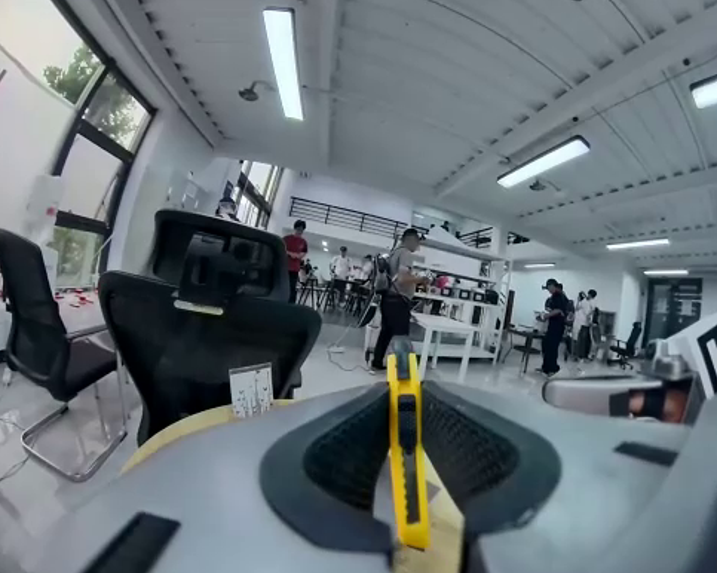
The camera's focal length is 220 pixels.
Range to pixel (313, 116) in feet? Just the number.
7.7
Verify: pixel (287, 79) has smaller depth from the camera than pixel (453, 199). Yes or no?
yes
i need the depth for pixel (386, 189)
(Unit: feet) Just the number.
11.5
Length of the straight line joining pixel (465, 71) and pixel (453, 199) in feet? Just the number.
7.8
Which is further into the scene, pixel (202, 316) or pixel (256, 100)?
pixel (256, 100)
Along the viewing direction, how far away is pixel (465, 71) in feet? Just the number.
4.2
